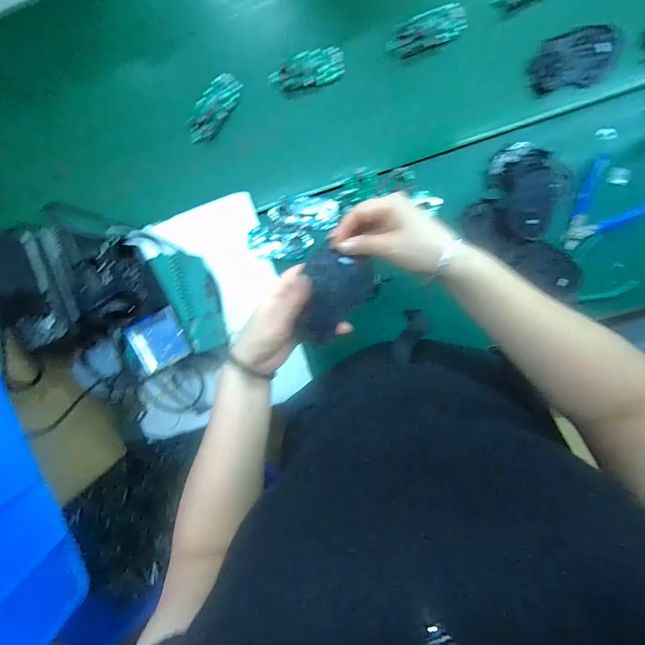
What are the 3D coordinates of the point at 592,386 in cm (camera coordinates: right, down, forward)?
(22.7, 5.4, 27.8)

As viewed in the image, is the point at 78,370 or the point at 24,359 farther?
the point at 78,370

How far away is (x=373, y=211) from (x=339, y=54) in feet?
1.054

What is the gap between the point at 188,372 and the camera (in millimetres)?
558

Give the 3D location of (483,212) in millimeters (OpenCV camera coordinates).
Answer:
(231, -158, 475)

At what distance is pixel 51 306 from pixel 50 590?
328 mm

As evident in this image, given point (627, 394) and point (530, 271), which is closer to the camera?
point (627, 394)

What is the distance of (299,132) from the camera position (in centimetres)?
49.6

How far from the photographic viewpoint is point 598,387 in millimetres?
278

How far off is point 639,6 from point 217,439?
2.511 ft

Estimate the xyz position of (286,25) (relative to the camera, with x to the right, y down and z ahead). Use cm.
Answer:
(-5.1, -42.1, 46.9)

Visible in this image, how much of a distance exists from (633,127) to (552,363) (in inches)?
16.30

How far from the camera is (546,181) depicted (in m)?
0.465

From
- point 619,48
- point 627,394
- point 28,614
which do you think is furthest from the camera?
point 619,48

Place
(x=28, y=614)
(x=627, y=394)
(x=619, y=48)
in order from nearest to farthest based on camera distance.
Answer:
(x=627, y=394) < (x=28, y=614) < (x=619, y=48)

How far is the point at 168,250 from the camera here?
1.616 feet

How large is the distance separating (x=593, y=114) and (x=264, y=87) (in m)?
0.471

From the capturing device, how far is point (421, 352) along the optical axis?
0.354 m

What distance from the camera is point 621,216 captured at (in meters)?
0.469

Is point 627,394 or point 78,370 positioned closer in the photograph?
point 627,394

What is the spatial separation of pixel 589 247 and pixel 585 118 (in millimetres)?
179

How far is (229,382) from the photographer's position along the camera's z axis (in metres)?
0.340

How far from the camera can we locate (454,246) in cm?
29.7
